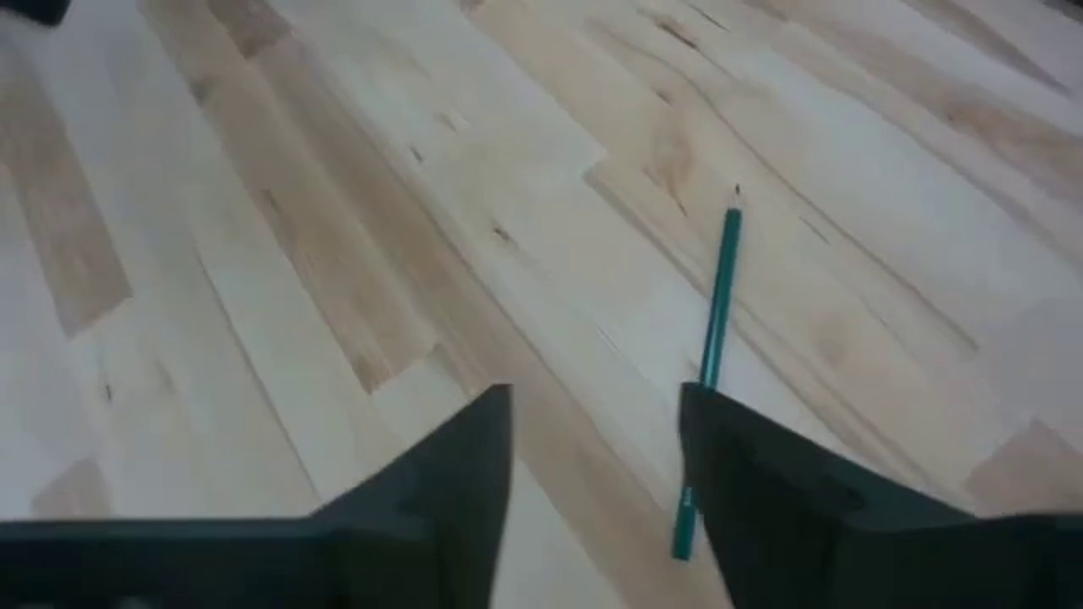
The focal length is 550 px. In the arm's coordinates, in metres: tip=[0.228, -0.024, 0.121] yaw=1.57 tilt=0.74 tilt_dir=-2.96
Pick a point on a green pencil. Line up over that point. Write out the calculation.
Green pencil: pixel (708, 359)
Spot straight below the gripper: (621, 462)
Offset right in the image ≈ 0.041 m
Offset up in the image ≈ 0.044 m
Image right, in the arm's axes = (cos(yaw), sin(yaw)) = (cos(1.57), sin(1.57)) = (0.001, 1.000)
Image up, in the arm's axes = (-sin(yaw), cos(yaw)) = (-1.000, 0.001)
Move = offset right · image right + offset up · image up = 0.041 · (0.001, 1.000) + 0.044 · (-1.000, 0.001) = (-0.044, 0.041) m
Target = tip + move = (0.228, -0.024) + (-0.044, 0.041) = (0.184, 0.017) m
Distance to move = √((-0.044)² + 0.041²) = 0.060 m
Lined up to begin with (within 0.02 m)? 0.060 ≥ 0.02, so no
